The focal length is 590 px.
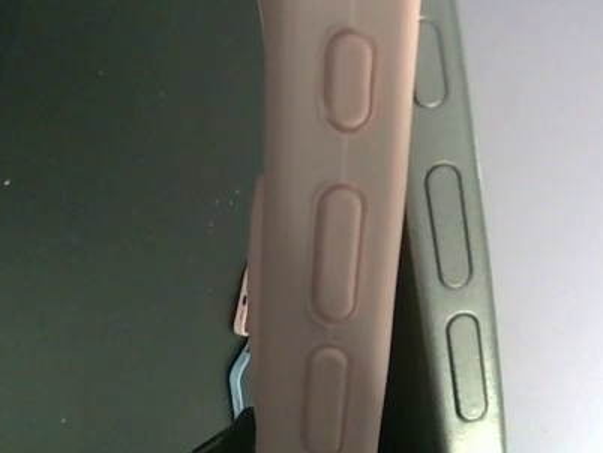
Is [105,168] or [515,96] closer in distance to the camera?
[105,168]

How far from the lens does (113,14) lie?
13.10 inches

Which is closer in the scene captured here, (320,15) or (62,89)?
(320,15)

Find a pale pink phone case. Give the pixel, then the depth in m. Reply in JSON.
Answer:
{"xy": [336, 242], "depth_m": 0.047}

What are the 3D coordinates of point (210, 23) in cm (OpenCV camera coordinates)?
(-6.7, -15.0, 43.6)

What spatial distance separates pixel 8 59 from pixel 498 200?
0.625 metres

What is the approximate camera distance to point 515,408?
741mm

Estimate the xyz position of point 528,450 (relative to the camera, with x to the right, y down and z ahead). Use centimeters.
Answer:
(28.5, 28.2, 73.4)

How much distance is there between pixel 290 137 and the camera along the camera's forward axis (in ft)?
0.148

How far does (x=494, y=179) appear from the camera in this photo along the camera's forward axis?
2.494ft

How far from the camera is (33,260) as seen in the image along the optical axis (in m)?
0.320

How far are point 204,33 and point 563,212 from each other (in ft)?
1.690

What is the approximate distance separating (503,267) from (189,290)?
431mm

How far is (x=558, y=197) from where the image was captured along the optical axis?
29.02 inches

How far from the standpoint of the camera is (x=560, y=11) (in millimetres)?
745

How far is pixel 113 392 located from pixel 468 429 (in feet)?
1.352

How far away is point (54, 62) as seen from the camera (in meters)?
0.301
